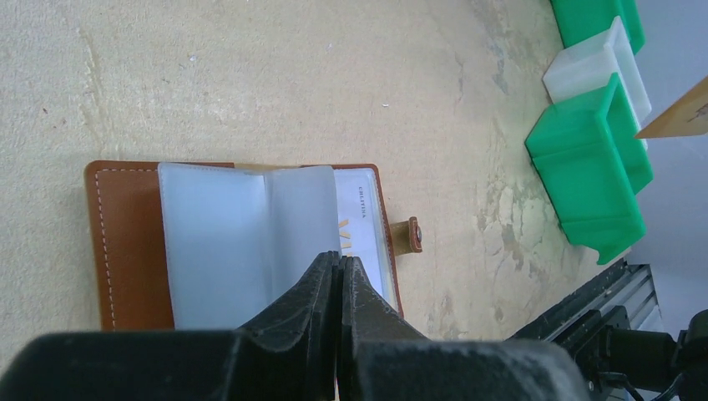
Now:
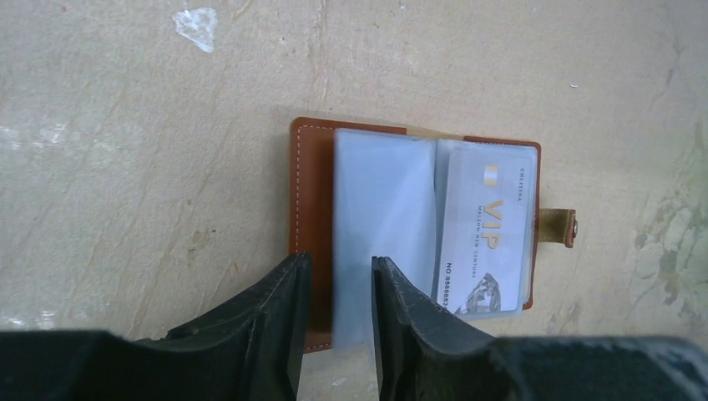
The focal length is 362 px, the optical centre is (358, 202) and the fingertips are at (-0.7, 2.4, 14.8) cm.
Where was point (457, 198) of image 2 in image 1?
[300, 224]
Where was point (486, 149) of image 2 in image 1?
[318, 177]
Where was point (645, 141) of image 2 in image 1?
[459, 140]
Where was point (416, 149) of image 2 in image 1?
[249, 182]
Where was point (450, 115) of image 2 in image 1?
[273, 154]
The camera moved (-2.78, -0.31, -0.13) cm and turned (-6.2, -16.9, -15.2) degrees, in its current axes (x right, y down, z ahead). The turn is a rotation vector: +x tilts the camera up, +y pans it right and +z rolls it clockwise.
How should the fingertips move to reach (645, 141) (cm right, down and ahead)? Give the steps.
In image 1: (459, 140)
Lens distortion: small, but there's too little parallax to triangulate reliably
Estimated depth ≈ 27.1 cm
Right of the camera ≈ 21.8 cm
Down from the camera ≈ -4.6 cm
Offset = (right, down, depth) - fingertips = (21.8, -4.6, 27.1) - (-0.7, 2.4, 14.8) = (22.5, -7.0, 12.3) cm
If I closed now, would that point be between the fingertips? no
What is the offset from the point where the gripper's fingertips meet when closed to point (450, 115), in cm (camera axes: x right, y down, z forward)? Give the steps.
In image 1: (273, 154)
Lens distortion: small
With the camera's turn undone = (273, 154) rotated by (6.2, 16.9, 15.2) degrees = (400, 108)
Shift in x = 400 - 450 = -50 px
Pixels from centre = 400 - 358 = 42 px
Depth = (focal length * move right - pixels from centre * move ahead) / shift = (362 * (-2.78) - 42 * (-0.13)) / (-50) = (-1006.36 - (-5.46)) / (-50) = -1000.9 / (-50) = 20.0 cm
Right of the camera = (x - centre x) * depth / focal length = (450 - 358) * 20.0 / 362 = 5.1 cm
Down from the camera = (y - centre y) * depth / focal length = (115 - 202) * 20.0 / 362 = -4.8 cm
Offset = (right, down, depth) - fingertips = (5.1, -4.8, 20.0) - (-0.7, 2.4, 14.8) = (5.8, -7.2, 5.2) cm
If I closed now, would that point be between the fingertips? no
